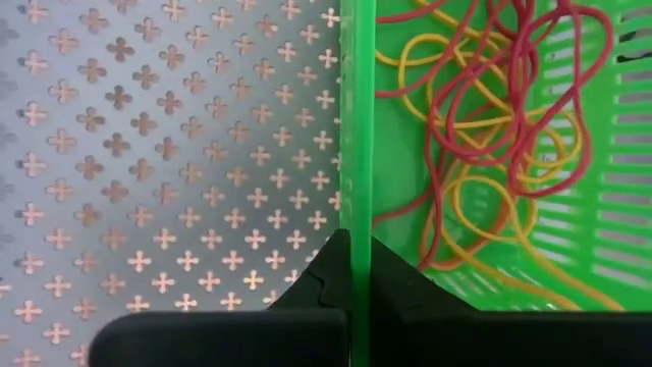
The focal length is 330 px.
(1) Depth to point [36, 289], please.
Solution: 0.197 m
(2) is point [117, 147] nearer to camera compared to point [148, 333]
(Y/N)
Solution: N
(3) Estimate the camera's range to point [89, 91].
Solution: 0.199 m
